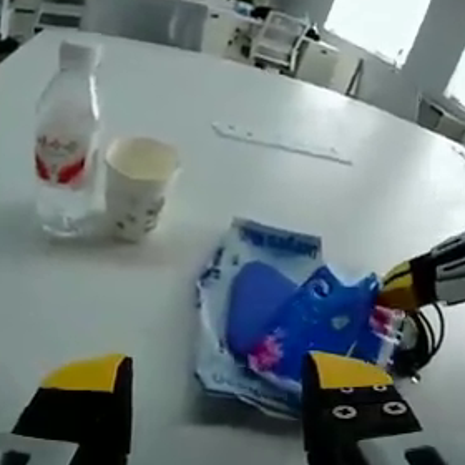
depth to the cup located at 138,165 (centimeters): 31.2
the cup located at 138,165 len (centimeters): 9.3
